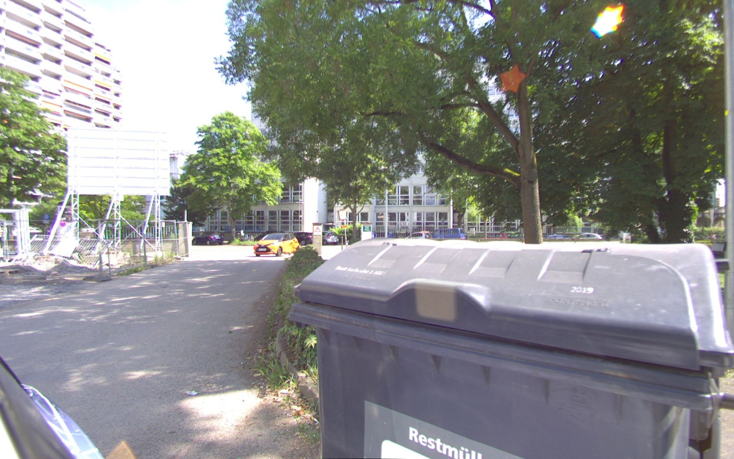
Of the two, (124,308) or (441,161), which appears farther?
(441,161)

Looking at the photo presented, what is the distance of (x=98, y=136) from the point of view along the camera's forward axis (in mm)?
20558

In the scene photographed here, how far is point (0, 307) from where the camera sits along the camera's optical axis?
856 centimetres

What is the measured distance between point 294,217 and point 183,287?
155 ft

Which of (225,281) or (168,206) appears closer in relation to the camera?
(225,281)

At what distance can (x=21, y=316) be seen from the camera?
23.8 feet

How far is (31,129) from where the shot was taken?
2291cm

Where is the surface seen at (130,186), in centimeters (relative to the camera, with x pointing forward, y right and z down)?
(2081, -1260, -224)

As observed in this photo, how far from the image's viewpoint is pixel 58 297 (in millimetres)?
9607

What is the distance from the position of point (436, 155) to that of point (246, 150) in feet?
114

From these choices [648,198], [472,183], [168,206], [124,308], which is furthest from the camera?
[168,206]

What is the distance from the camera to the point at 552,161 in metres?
14.0

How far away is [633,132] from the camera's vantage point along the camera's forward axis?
1331cm

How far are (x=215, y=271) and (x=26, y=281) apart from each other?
18.7ft

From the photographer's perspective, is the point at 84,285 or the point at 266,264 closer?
the point at 84,285

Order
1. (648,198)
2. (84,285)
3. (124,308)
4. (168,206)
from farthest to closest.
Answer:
(168,206) → (648,198) → (84,285) → (124,308)

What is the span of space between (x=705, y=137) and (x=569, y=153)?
4073mm

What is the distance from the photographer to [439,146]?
12944 millimetres

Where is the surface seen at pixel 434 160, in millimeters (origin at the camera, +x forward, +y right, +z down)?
(17279, 3330, -2996)

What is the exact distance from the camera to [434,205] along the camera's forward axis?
53.5 m

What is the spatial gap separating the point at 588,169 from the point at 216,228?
49.0 m

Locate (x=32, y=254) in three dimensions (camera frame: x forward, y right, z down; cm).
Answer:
(2023, -1745, 133)

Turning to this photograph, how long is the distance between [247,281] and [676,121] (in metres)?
15.7
